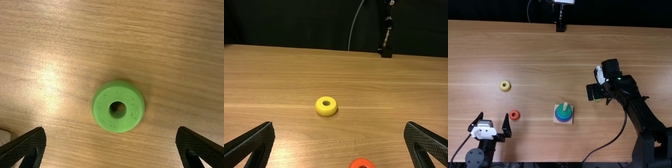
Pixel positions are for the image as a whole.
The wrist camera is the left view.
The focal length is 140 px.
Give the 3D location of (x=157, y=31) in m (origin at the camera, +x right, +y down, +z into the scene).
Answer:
(0.047, -0.052, 0.133)

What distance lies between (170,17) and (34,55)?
5.61 inches

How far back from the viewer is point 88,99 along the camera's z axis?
150 mm

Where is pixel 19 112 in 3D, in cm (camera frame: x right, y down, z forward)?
(-10.4, 3.3, 15.6)

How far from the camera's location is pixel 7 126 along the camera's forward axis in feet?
0.525

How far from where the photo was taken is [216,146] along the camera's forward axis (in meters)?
0.063

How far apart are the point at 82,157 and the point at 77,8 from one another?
0.167 metres

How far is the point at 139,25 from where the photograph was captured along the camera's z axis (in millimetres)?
132

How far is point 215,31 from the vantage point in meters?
0.131

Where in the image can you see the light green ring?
[105,112]

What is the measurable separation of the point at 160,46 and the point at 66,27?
0.315 feet

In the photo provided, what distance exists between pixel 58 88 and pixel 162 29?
124 millimetres

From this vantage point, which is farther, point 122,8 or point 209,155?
point 122,8

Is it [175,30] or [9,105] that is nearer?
[175,30]

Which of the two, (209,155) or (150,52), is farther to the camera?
(150,52)

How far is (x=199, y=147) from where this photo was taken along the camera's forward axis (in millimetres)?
70

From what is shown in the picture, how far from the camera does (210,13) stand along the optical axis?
12.8 cm

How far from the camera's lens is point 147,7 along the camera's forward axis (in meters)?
0.129
